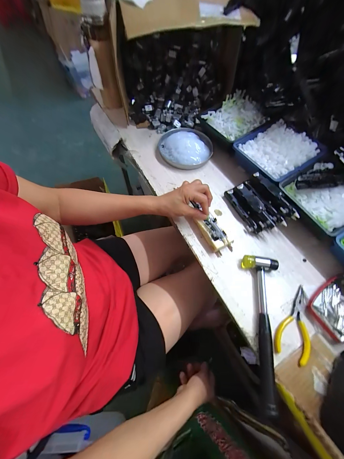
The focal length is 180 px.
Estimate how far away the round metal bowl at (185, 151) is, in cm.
48.8
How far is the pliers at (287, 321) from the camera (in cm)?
31.3
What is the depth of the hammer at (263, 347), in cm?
30.8
